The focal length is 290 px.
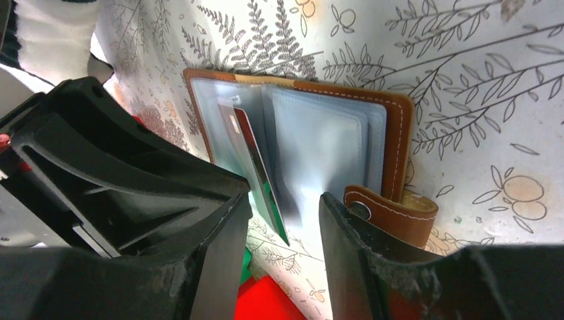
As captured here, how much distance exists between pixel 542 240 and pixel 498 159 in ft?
0.102

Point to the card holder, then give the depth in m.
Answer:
(312, 133), 0.142 m

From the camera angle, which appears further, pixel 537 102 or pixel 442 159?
pixel 442 159

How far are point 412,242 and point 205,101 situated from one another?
0.512 ft

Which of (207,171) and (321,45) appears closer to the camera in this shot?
(321,45)

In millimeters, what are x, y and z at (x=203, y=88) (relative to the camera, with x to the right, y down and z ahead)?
(-56, -51, 196)

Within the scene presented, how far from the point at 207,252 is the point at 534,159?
0.101 metres

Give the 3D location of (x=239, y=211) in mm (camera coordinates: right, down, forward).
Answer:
(-19, 20, 119)

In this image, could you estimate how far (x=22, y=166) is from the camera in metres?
0.131

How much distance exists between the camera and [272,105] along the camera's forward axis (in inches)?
6.12

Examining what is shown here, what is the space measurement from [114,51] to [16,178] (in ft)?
0.737

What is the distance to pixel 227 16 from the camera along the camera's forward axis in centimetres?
15.9

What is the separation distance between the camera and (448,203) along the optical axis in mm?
113

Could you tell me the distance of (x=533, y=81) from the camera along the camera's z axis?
0.081 metres

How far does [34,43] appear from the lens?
212mm

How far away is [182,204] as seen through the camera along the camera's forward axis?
0.168 m

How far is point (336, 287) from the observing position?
98 mm

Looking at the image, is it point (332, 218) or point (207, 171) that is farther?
point (207, 171)
